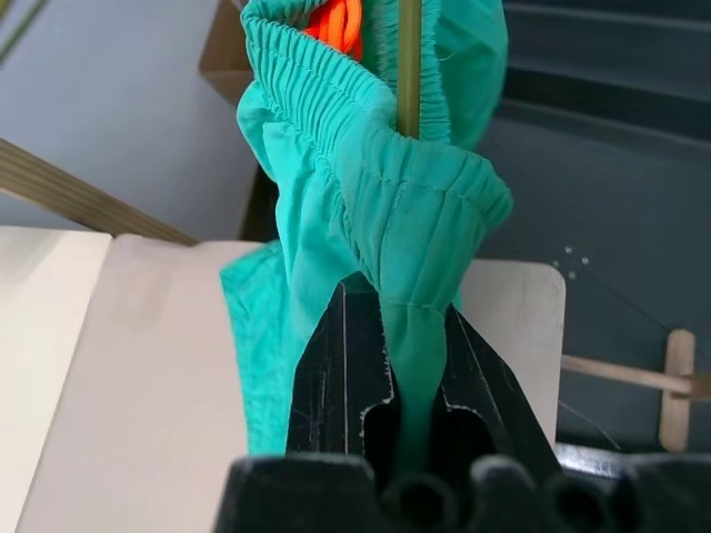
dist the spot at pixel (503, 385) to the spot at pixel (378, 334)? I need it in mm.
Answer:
They're about 19 millimeters apart.
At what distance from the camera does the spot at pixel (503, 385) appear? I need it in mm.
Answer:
I'd estimate 62 millimeters.
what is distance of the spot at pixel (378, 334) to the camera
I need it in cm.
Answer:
About 6.4 centimeters from the camera.
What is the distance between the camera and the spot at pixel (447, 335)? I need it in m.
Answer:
Looks like 0.065 meters.
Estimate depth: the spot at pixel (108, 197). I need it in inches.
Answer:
Approximately 22.5 inches.
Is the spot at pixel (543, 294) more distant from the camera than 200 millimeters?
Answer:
Yes.
